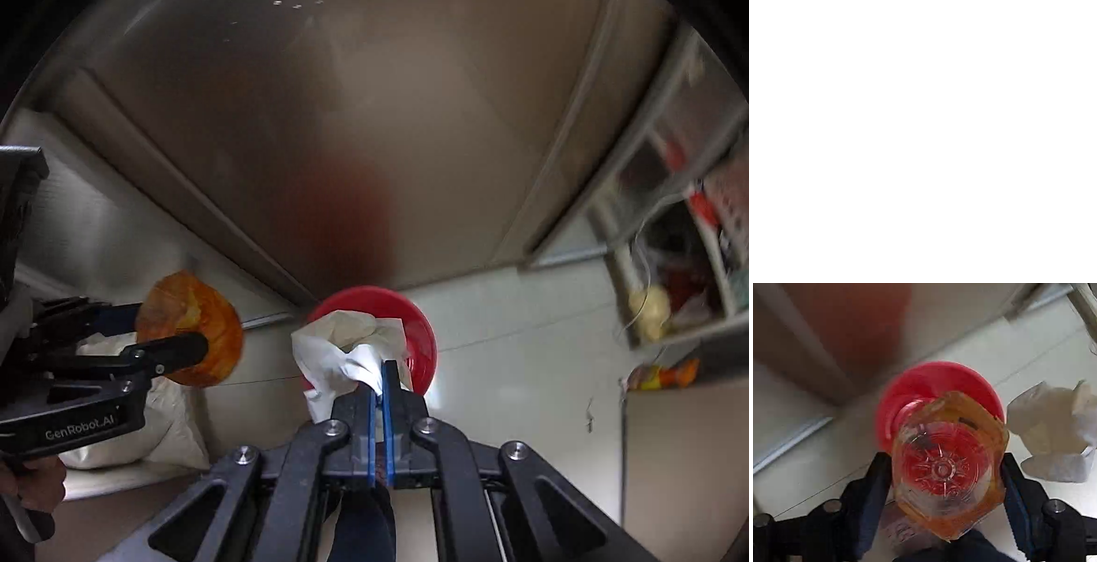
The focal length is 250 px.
[request] The spot at pixel 995,402 closer than 30 centimeters to the lens?
[reply] No.
[request] What's the camera depth reading for the spot at pixel 947,554?
[reply] 55.5 centimeters.
[request] How far off is the orange label at 991,427 from the spot at pixel 775,286?
[reply] 15.5 centimeters.
[request] Judging from the image, how far is the red bin at 934,381 from the spot at pixel 756,300?
[reply] 35.5 centimeters.
[request] How far away from the viewer does the red bin at 934,381 sit?
[reply] 45.3 centimeters.
